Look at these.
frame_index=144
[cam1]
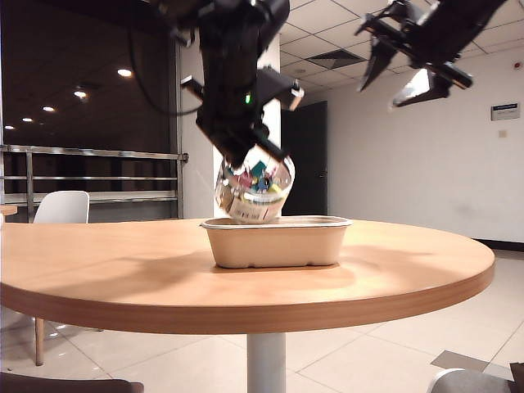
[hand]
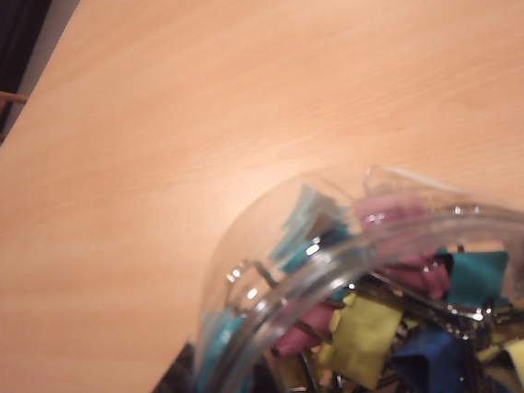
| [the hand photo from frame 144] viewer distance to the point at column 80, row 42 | 51.0 centimetres. |
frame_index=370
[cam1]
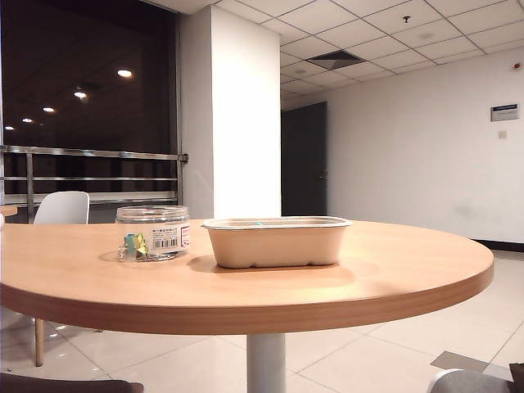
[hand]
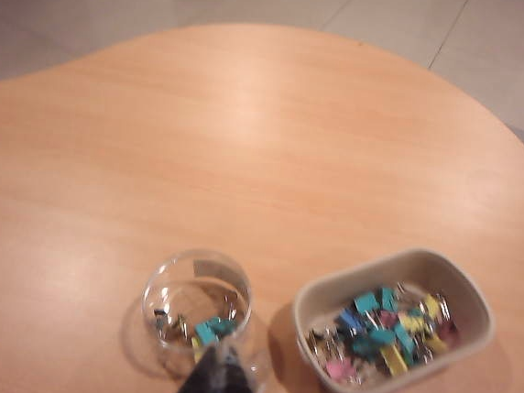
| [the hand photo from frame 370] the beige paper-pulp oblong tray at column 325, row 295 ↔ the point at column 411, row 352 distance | 9.0 centimetres. |
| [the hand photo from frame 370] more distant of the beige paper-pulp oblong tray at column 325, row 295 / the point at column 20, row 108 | The point at column 20, row 108. |
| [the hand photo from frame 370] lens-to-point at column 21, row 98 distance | 56.9 centimetres. |
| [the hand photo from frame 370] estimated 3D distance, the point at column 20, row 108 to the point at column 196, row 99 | 23.5 centimetres. |
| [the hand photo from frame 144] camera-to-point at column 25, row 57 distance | 272.3 centimetres. |
